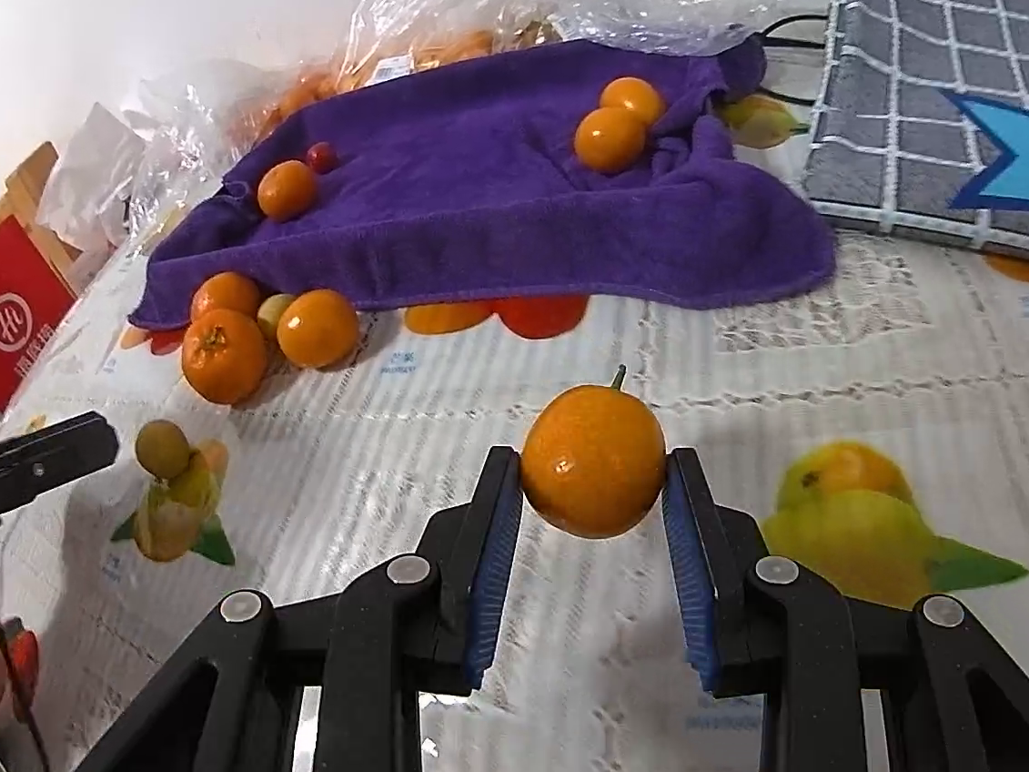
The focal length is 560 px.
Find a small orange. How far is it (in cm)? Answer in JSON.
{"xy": [609, 143], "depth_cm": 25.6}
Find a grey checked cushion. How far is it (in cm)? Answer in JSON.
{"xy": [933, 11], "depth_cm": 26.5}
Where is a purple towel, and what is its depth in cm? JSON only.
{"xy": [457, 192], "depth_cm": 29.1}
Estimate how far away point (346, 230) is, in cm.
22.4
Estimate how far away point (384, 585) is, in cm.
7.1
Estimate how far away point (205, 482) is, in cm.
18.8
